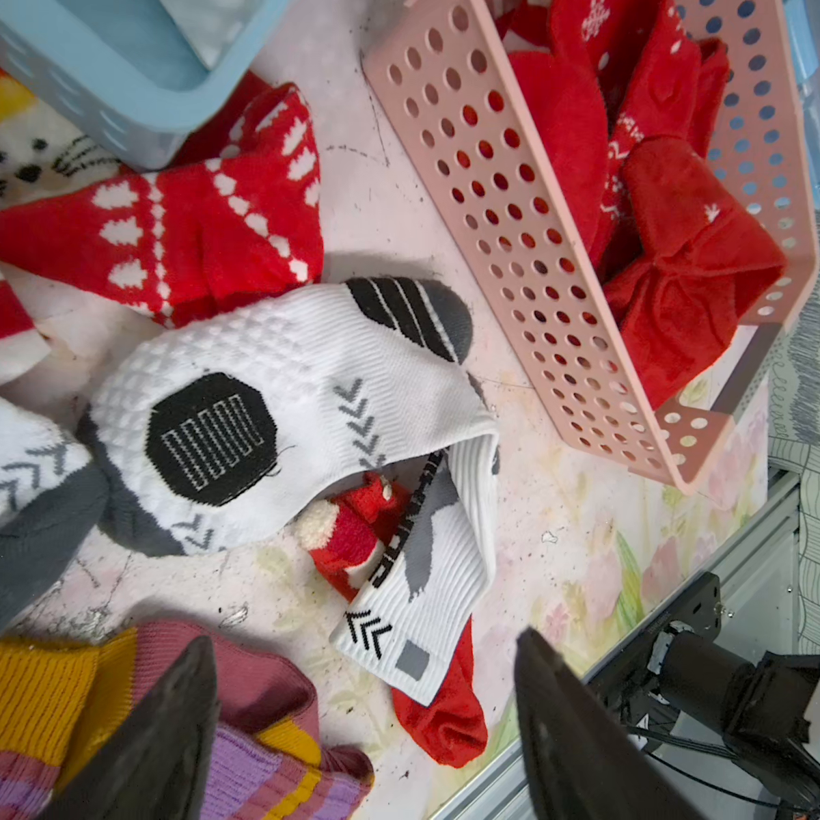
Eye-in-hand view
Going 10 centimetres along the direction the fingers point: short of the pink basket at [441, 78] still? Return JSON.
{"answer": true}
What move in the gripper's own frame would carry the fingertips to the blue basket at [104, 58] (centimeters)? Return JSON. Count right and down and forward as positive.
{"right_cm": -5.8, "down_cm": -10.5, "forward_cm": 6.1}
How far left or right of the fingertips is the pink basket at [441, 78] (centimeters)? Return JSON. Positive means right.
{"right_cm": 3.1}
